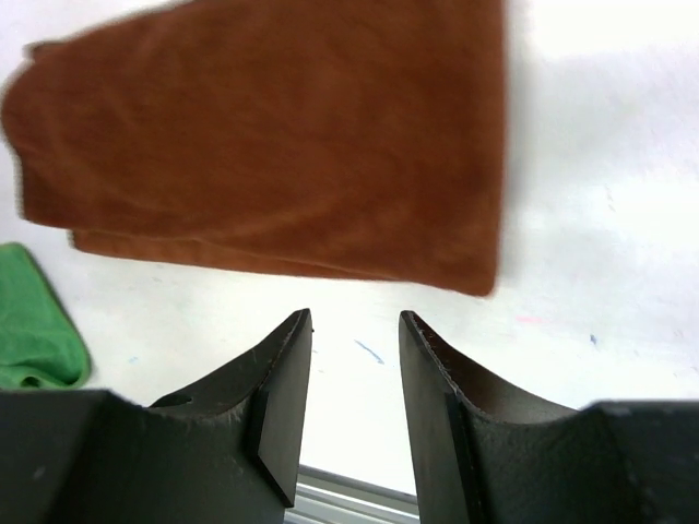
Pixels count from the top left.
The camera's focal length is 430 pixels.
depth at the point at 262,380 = 0.09 metres
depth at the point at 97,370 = 0.45 metres
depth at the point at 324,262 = 0.25 metres
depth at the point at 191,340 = 0.36 metres
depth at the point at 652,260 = 0.20 metres
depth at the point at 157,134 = 0.27 metres
